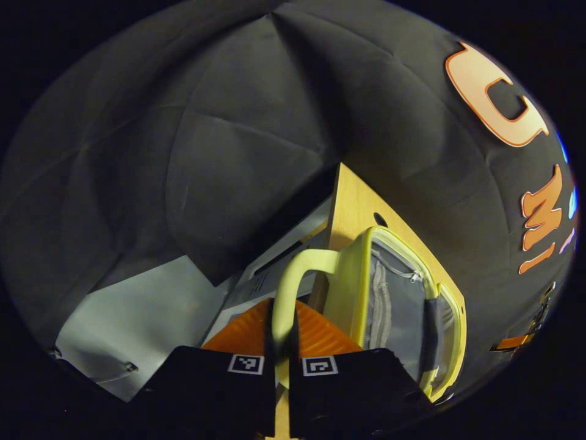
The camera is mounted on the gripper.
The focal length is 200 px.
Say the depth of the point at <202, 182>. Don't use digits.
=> four hundred seventy-three millimetres
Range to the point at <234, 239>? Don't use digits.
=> six hundred eighty-six millimetres
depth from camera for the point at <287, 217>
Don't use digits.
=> six hundred seventy millimetres
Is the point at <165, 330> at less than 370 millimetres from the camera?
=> no
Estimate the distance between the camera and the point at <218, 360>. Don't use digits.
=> fifty-seven millimetres
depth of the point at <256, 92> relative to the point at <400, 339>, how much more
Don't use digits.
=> one hundred fifty-five millimetres
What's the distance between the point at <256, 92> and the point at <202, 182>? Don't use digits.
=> two hundred ninety-four millimetres
